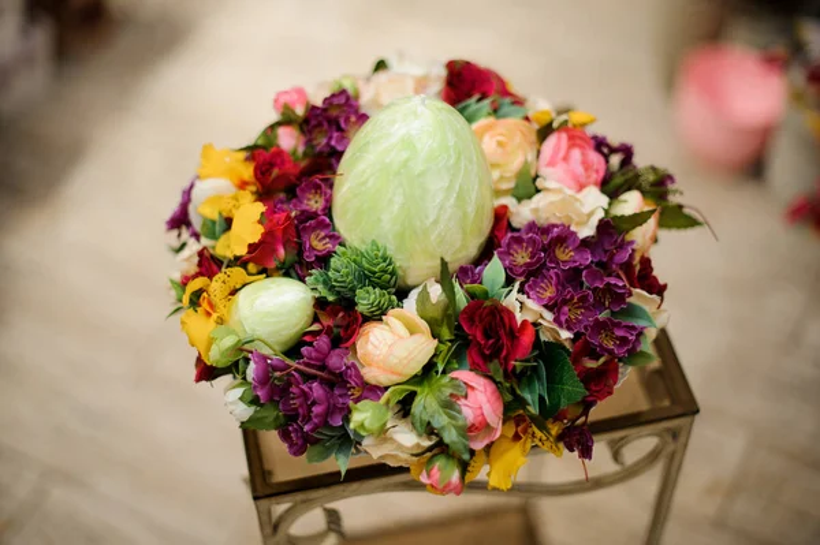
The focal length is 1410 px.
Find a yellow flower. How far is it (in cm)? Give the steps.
Location: (211, 306)
Edges: (189, 343), (235, 267)
Span in pixels = √((235 − 189)² + (343 − 267)²) = 89 px
Physical span ≈ 6.5 cm
Depth = focal length × physical span ÷ span in pixels = 1410 × 6.5 ÷ 89 = 103.0 cm
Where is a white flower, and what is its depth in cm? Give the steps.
Location: (562, 208)
Edges: (511, 209), (606, 208)
Span in pixels = √((606 − 511)² + (209 − 208)²) = 95 px
Physical span ≈ 7.0 cm
Depth = focal length × physical span ÷ span in pixels = 1410 × 7.0 ÷ 95 = 103.9 cm
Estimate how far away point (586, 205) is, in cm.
105.0
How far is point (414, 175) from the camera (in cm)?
99.3
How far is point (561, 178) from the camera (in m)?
1.064
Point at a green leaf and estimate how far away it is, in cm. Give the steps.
Location: (442, 413)
Edges: (427, 377), (465, 460)
Span in pixels = √((465 − 427)² + (460 − 377)²) = 91 px
Physical span ≈ 6.3 cm
Depth = focal length × physical span ÷ span in pixels = 1410 × 6.3 ÷ 91 = 97.6 cm
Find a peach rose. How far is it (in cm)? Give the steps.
Location: (394, 347)
Edges: (362, 372), (427, 324)
Span in pixels = √((427 − 362)² + (372 − 324)²) = 81 px
Physical span ≈ 5.5 cm
Depth = focal length × physical span ÷ span in pixels = 1410 × 5.5 ÷ 81 = 95.7 cm
